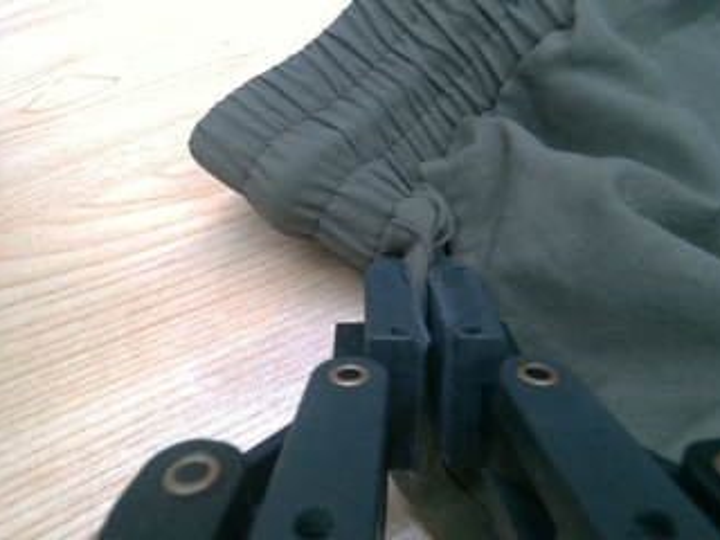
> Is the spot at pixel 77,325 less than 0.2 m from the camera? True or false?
True.
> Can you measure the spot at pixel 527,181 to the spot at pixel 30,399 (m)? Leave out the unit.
0.119
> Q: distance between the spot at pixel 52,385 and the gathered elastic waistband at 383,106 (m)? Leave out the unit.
0.099
